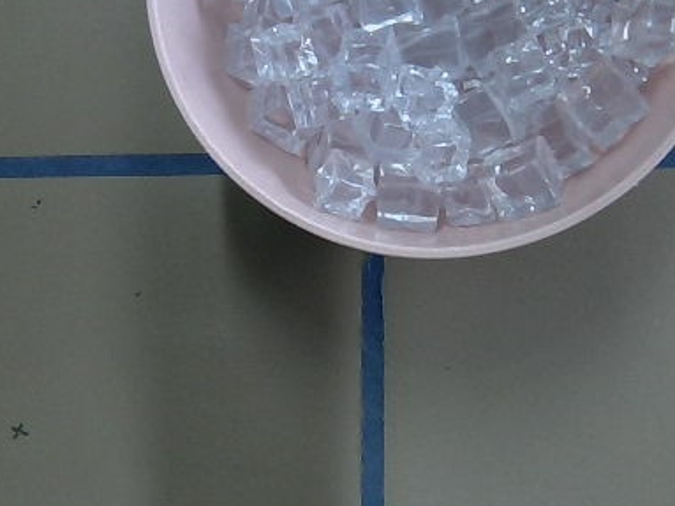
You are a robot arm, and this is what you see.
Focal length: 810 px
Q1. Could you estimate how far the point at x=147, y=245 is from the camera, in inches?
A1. 15.2 in

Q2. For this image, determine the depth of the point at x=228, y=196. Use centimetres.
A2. 38.4 cm

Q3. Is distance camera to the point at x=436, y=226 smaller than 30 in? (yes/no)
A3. yes

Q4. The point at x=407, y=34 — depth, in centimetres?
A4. 31.3 cm

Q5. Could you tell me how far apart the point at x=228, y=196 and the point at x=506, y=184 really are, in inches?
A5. 5.3 in

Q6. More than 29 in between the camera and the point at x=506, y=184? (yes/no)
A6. no

